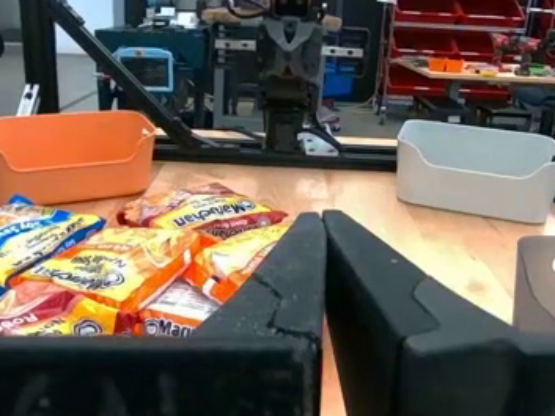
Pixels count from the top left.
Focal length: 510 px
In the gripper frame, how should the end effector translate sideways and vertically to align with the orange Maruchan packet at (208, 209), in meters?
You'd move 0.070 m left and 0.183 m down.
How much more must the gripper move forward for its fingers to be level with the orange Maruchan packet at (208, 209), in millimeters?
358 mm in the pointing direction.
